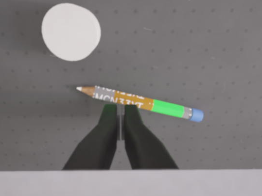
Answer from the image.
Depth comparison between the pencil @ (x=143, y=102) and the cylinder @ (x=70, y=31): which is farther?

The pencil

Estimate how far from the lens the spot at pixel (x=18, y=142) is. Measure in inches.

Approx. 6.4 inches

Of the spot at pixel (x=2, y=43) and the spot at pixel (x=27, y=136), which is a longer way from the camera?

The spot at pixel (x=27, y=136)

